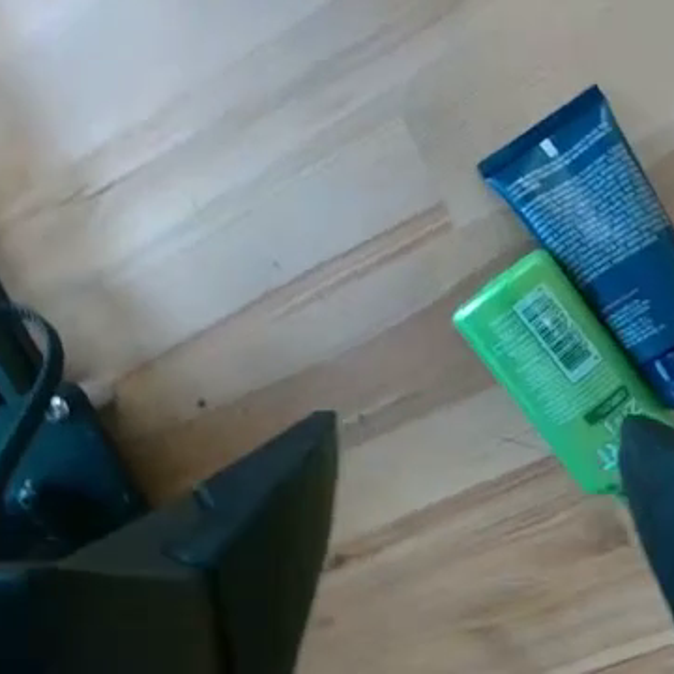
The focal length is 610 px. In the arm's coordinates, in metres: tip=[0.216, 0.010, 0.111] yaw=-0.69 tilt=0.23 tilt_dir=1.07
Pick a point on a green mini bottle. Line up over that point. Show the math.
Green mini bottle: at (527, 324)
Going straight down, the gripper lands at: (465, 359)
Offset right in the picture ≈ 0.019 m
Offset up in the picture ≈ 0.015 m
Picture right, in the arm's axes = (cos(yaw), sin(yaw)) = (cos(-0.69), sin(-0.69)) = (0.771, -0.637)
Picture up, in the arm's axes = (-sin(yaw), cos(yaw)) = (0.637, 0.771)
Move = offset right * picture right + offset up * picture up = 0.019 * (0.771, -0.637) + 0.015 * (0.637, 0.771) = (0.024, -0.001) m
Goal = tip + move = (0.216, 0.010) + (0.024, -0.001) = (0.240, 0.009) m
Length of the move = sqrt(0.024^2 + (-0.001)^2) = 0.024 m
Lined up to begin with (within 0.02 m)? 0.024 >= 0.02, so no
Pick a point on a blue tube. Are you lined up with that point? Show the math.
Blue tube: at (564, 175)
Going straight down, the gripper lands at: (465, 359)
Offset right in the picture ≈ 0.031 m
Offset up in the picture ≈ 0.060 m
Picture right, in the arm's axes = (cos(yaw), sin(yaw)) = (cos(-0.69), sin(-0.69)) = (0.771, -0.637)
Picture up, in the arm's axes = (-sin(yaw), cos(yaw)) = (0.637, 0.771)
Move = offset right * picture right + offset up * picture up = 0.031 * (0.771, -0.637) + 0.060 * (0.637, 0.771) = (0.062, 0.027) m
Goal = tip + move = (0.216, 0.010) + (0.062, 0.027) = (0.278, 0.037) m
Length of the move = sqrt(0.062^2 + 0.027^2) = 0.068 m
Lined up (within 0.02 m)? 0.068 >= 0.02, so no
